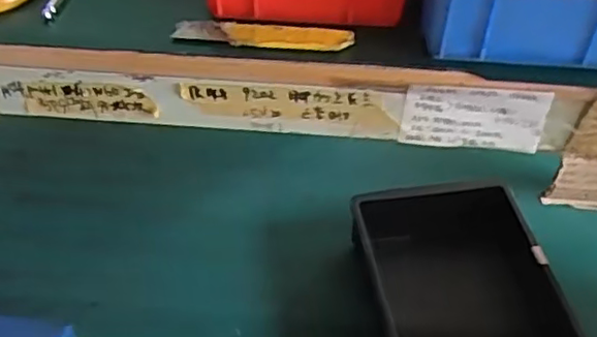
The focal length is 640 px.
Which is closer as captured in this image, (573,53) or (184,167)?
(573,53)

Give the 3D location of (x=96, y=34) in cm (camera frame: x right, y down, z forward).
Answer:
(-12.4, -8.2, 39.2)

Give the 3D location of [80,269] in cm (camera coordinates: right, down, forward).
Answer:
(-27.8, 12.8, 81.1)

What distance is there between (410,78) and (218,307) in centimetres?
54.8

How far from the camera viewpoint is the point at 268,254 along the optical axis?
870 millimetres

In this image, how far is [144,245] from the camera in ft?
2.76

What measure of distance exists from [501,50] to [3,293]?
2.219ft

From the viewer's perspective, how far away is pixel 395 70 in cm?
36.6

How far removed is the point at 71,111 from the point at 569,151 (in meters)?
0.32

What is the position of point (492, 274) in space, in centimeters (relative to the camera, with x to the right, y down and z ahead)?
(24.7, 13.5, 81.3)

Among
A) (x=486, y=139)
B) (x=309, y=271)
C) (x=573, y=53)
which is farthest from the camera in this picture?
(x=309, y=271)

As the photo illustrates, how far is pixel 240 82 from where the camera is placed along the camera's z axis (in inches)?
15.17

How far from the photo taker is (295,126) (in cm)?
40.3

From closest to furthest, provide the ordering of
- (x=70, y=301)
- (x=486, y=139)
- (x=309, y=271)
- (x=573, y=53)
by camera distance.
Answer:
1. (x=573, y=53)
2. (x=486, y=139)
3. (x=70, y=301)
4. (x=309, y=271)

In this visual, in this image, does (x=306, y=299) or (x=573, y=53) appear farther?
(x=306, y=299)

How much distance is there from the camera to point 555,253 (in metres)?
0.84

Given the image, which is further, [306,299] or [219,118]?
[306,299]

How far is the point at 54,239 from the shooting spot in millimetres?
829

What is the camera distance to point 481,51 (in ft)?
1.18

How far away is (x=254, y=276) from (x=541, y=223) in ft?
1.27

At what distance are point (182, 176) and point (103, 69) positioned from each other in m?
0.50

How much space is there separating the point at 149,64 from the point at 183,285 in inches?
19.79

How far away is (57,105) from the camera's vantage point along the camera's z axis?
0.41 m
